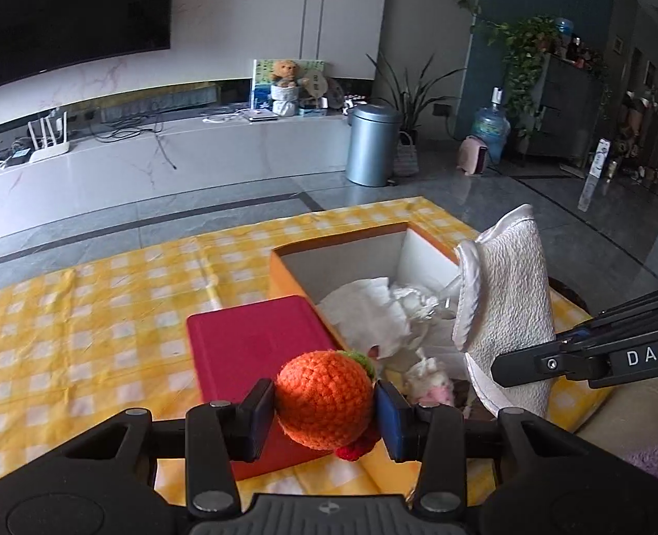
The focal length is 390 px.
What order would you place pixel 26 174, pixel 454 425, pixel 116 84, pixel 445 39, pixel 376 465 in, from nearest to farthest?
pixel 454 425 < pixel 376 465 < pixel 26 174 < pixel 116 84 < pixel 445 39

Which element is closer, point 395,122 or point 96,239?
point 96,239

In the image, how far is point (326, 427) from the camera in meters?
0.119

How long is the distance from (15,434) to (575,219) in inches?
104.99

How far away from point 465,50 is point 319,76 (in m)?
1.201

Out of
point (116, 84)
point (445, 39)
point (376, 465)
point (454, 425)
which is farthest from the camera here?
point (445, 39)

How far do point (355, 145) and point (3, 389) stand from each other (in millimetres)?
1816

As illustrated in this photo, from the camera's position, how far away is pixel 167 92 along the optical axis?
1.662 m

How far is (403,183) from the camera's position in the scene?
6.767ft

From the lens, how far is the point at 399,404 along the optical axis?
0.361 ft

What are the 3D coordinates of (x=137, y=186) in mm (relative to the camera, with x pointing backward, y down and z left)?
(-1578, -378, 865)

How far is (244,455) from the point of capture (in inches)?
3.80

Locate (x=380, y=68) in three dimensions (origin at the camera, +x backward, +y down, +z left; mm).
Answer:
(-2113, -1212, -304)

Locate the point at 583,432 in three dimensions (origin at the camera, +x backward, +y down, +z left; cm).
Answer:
(-44.3, 23.5, -37.9)

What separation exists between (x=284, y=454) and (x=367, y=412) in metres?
0.229

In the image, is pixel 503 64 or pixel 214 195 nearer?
pixel 214 195

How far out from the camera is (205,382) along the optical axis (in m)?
0.273

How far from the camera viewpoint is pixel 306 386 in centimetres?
12.2

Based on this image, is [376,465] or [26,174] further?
[26,174]

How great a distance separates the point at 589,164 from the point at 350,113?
303.8 centimetres

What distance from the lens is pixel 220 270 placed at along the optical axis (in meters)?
0.573

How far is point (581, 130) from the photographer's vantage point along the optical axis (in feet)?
9.811

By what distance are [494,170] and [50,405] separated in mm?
2819
